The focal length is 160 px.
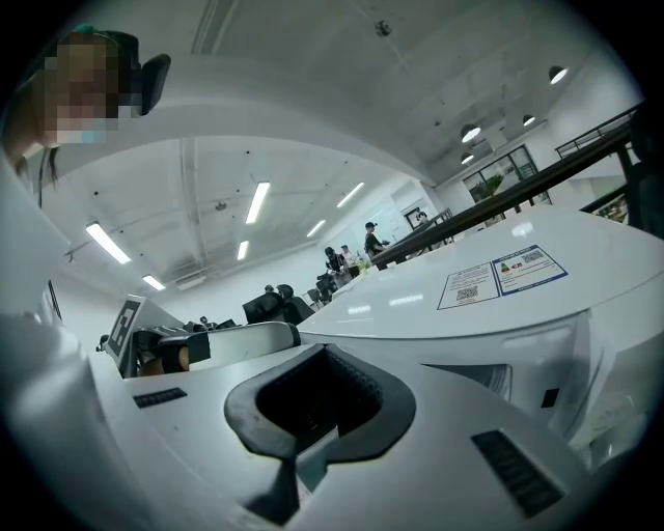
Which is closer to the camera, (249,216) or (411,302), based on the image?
(411,302)

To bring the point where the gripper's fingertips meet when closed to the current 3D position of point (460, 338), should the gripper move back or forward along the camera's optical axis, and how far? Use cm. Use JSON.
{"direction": "back", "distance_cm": 3.5}

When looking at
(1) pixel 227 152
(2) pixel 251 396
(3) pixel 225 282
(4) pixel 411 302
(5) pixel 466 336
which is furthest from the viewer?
(3) pixel 225 282

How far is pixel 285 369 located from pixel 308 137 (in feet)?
5.374

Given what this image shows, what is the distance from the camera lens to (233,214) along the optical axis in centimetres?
342.5

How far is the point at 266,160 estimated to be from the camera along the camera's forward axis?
2.661 meters

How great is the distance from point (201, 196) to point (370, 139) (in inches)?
129.40

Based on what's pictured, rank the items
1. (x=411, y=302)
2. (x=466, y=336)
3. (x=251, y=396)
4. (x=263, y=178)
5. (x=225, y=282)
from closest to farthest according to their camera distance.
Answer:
(x=251, y=396) → (x=466, y=336) → (x=411, y=302) → (x=263, y=178) → (x=225, y=282)

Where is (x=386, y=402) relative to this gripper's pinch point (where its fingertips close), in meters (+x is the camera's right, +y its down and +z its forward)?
(0.029, 0.001, -0.058)

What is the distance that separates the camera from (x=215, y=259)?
4295 millimetres

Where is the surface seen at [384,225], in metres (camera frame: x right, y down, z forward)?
(1.668, -1.313, 4.640)

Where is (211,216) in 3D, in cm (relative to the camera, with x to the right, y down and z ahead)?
(-281.5, -121.7, 307.4)

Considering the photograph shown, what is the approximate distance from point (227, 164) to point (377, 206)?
4.176 meters

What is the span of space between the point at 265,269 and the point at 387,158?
440.3 cm

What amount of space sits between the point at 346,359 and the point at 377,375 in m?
0.022

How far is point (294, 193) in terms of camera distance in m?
3.854

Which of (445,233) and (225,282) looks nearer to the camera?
(445,233)

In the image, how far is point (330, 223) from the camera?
5309 millimetres

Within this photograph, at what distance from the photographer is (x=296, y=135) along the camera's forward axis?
3.505ft

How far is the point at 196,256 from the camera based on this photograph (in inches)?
148.21

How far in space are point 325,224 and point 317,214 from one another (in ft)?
1.523

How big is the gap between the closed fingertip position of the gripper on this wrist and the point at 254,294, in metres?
4.999

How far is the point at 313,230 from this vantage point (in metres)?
5.281

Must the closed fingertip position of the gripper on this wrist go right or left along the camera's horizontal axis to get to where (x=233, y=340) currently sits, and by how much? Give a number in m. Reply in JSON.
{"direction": "left", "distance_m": 0.065}

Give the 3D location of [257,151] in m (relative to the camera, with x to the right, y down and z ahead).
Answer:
(-1.380, -2.199, 2.416)

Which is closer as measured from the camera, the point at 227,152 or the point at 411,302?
the point at 411,302

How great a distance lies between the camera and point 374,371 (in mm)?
68
